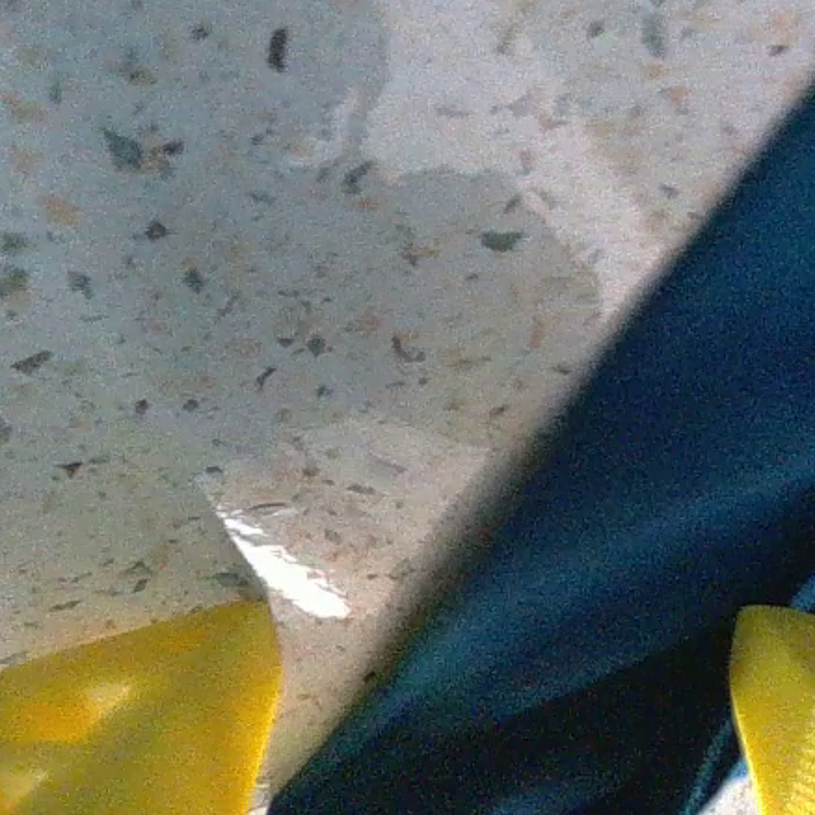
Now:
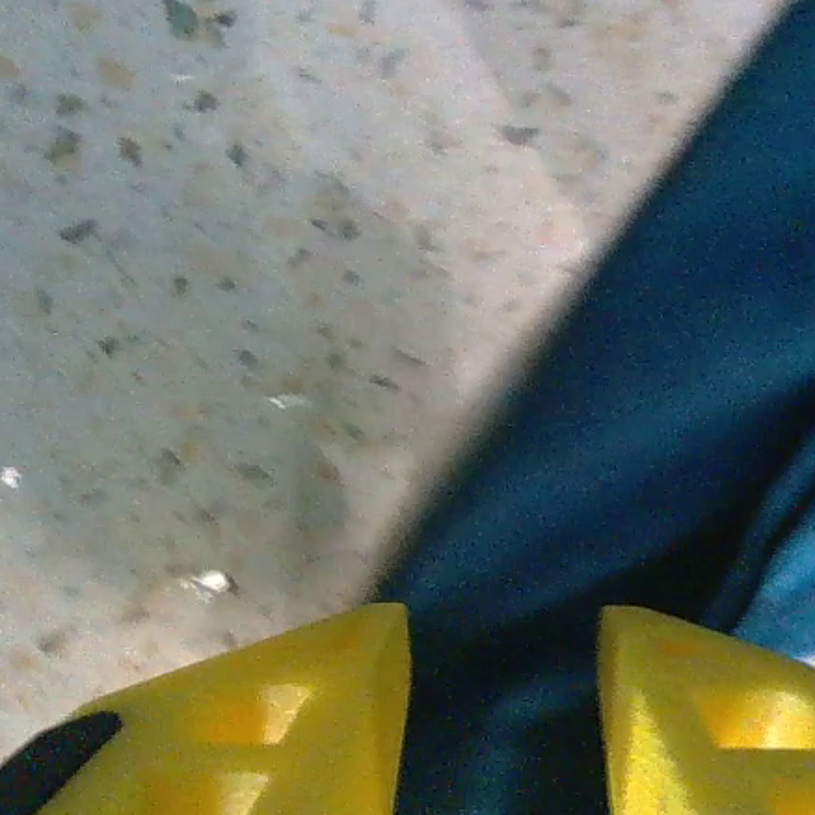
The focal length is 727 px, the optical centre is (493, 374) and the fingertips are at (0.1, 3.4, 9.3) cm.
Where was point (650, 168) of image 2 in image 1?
[652, 264]
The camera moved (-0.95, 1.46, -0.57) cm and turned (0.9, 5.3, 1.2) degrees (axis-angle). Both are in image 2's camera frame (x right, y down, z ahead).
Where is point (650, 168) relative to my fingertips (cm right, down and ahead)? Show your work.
Same point in image 1: (652, 264)
Lens distortion: small
Without the rotation = (652, 264) rotated by (-0.9, -5.3, -1.2) degrees = (580, 275)
Shift in y = 275 - 168 = 107 px
Pixels from centre = 275 - 374 = -99 px
Depth = (focal length * move down - pixels from centre * move ahead) / shift = (727 * 1.46 - (-99) * (-0.57)) / 107 = (1061.42 - 56.43) / 107 = 1004.99 / 107 = 9.4 cm
Right of the camera = (x - centre x) * depth / focal length = (650 - 493) * 9.4 / 727 = 2.0 cm
Down from the camera = (y - centre y) * depth / focal length = (168 - 374) * 9.4 / 727 = -2.7 cm
From the fingertips = (right, down, depth) - fingertips = (2.0, -2.7, 9.4) - (0.1, 3.4, 9.3) = (1.9, -6.1, 0.1) cm
Is that point where the fingertips would close? no
